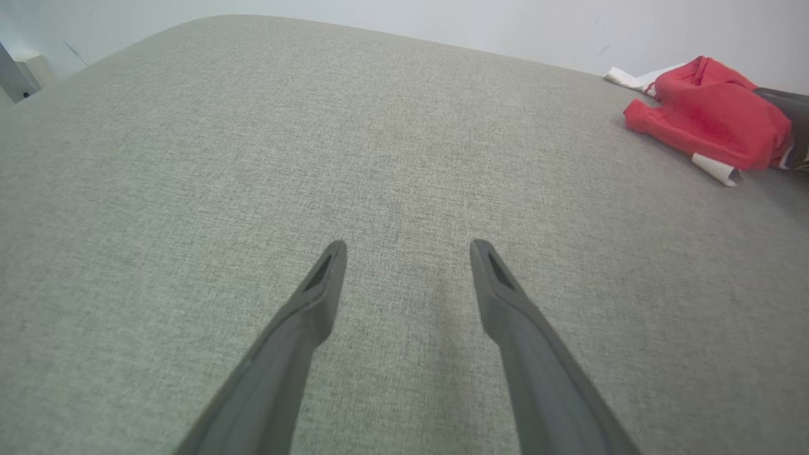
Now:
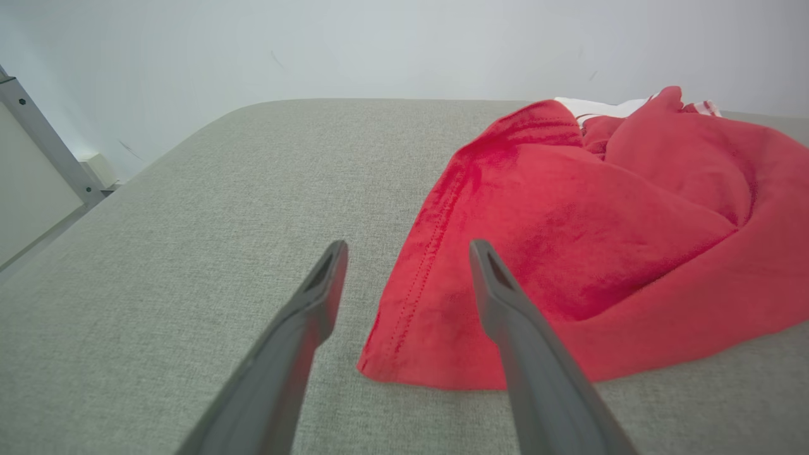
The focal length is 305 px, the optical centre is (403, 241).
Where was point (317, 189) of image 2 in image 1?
[282, 117]
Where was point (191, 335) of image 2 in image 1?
[97, 276]
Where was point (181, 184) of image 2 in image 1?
[114, 90]
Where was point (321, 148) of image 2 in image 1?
[294, 71]
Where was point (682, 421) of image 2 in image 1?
[664, 430]
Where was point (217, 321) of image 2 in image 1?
[132, 262]
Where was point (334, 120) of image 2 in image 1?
[314, 42]
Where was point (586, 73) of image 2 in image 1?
[598, 44]
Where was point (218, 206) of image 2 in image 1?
[155, 121]
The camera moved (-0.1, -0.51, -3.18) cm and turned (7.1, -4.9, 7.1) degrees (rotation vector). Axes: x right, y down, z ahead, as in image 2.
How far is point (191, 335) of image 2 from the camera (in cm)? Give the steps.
Same point in image 1: (97, 276)
Lens distortion: too large to triangulate
Depth: about 16.7 cm
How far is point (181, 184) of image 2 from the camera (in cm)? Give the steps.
Same point in image 1: (114, 90)
Lens distortion: too large to triangulate
Depth: about 27.3 cm
